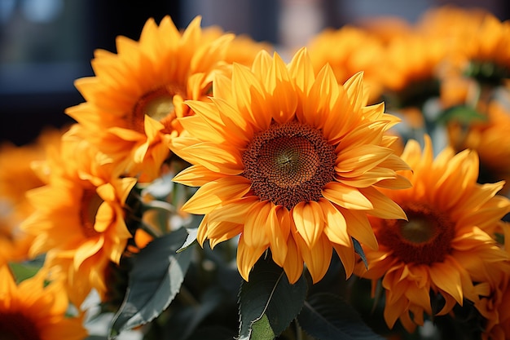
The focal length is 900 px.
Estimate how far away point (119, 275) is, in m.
0.62
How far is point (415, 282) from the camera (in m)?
0.56
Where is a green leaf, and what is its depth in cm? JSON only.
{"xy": [460, 115], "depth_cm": 74.0}
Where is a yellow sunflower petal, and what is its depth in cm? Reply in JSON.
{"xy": [216, 194], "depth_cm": 53.8}
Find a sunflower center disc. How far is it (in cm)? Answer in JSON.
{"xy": [289, 164], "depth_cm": 57.7}
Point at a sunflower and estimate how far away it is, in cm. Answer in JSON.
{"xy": [288, 164], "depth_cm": 57.7}
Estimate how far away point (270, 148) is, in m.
0.58
